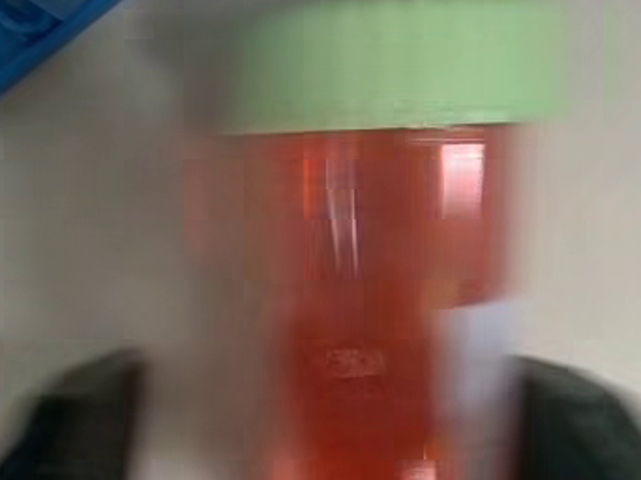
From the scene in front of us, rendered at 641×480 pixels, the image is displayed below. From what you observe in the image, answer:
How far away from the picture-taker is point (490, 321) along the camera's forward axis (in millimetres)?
84

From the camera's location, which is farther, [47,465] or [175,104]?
[175,104]

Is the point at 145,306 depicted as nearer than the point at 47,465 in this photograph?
No

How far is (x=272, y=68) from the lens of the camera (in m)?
0.082

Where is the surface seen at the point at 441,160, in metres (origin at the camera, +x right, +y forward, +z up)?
(0.012, 0.080, 0.008)

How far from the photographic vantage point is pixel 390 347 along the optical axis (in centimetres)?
8.1

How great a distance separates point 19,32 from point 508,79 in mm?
57

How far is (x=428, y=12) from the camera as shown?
0.255 feet

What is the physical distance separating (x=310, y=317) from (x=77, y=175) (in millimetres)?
38

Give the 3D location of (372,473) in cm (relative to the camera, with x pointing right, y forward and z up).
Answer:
(0.6, 8.3, -2.6)

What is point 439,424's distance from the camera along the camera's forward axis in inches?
3.23

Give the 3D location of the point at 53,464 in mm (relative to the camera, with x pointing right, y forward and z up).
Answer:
(-27, 72, -23)

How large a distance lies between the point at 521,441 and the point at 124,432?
49 mm

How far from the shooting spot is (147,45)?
95 mm

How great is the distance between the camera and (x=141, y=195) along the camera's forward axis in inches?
3.88

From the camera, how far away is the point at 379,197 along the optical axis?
80 millimetres

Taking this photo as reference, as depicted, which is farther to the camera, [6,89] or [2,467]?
[6,89]

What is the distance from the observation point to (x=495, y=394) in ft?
0.280

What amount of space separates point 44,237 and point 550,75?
6.9cm

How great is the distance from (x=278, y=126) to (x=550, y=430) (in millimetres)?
44
